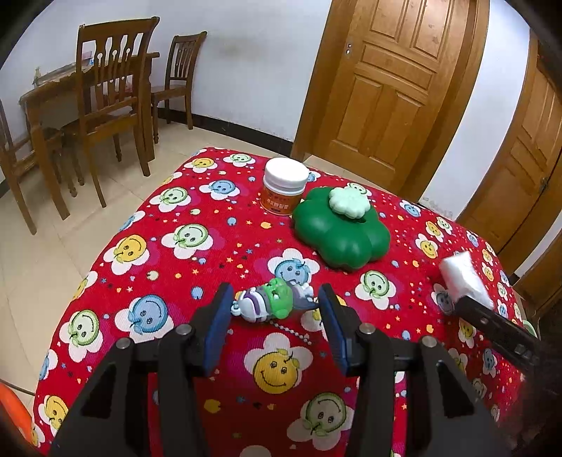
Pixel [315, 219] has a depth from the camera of 0.17 m.
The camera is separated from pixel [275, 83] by 1.23 m.
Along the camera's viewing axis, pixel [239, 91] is 1.36 m out.
